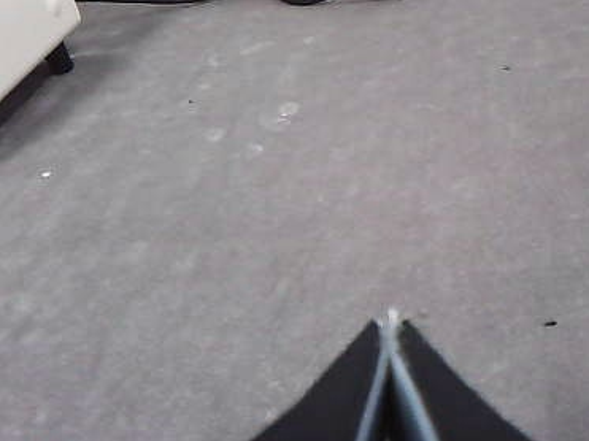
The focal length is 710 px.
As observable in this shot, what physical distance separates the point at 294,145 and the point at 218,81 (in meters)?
0.127

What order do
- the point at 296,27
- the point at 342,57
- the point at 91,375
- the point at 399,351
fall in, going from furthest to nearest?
the point at 296,27 → the point at 342,57 → the point at 91,375 → the point at 399,351

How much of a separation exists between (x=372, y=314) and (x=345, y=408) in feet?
0.707

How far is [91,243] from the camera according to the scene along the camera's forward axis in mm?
397

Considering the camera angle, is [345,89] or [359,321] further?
[345,89]

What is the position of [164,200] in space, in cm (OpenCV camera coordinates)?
(-7.3, -1.1, 41.8)

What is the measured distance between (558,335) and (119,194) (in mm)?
265

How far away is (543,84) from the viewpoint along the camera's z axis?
1.447 ft

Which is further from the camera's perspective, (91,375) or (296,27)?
(296,27)

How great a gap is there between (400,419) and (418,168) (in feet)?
0.971

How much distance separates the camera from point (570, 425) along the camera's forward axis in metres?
0.241

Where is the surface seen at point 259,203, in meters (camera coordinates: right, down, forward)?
(-0.019, -0.009, 0.395)

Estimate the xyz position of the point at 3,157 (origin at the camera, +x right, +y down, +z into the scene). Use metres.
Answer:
(-0.188, -0.042, 0.500)

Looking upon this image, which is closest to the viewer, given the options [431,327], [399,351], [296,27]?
[399,351]

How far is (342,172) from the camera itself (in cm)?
40.5

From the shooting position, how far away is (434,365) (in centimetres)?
10.7

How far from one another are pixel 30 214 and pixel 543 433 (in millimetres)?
312

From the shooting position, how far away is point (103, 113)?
1.741 ft

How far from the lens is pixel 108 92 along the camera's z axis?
1.836 feet

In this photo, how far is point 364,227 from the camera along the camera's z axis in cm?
35.8

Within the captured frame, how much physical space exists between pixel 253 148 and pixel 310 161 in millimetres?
44

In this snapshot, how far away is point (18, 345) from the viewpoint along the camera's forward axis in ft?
1.120

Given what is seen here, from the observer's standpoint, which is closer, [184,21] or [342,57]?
[342,57]
